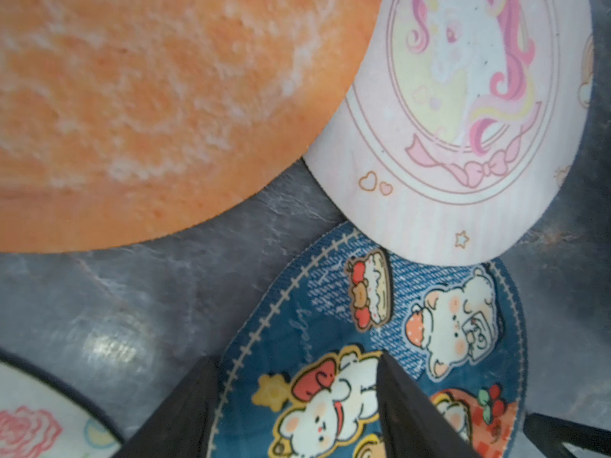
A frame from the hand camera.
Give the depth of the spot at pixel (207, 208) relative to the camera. 8.3 cm
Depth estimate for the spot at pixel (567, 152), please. 15.1 cm
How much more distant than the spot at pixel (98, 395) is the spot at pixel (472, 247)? 4.7 cm
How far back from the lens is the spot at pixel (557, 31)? 14.0 cm
